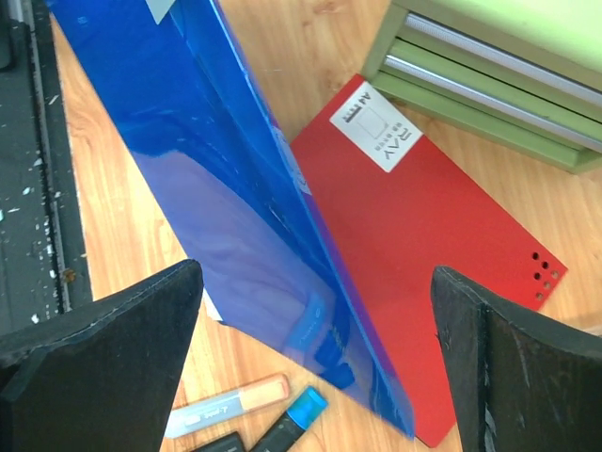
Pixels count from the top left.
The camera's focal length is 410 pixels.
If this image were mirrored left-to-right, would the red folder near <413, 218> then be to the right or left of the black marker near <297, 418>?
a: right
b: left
b

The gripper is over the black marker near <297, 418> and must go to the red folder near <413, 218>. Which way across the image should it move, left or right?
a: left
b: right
b

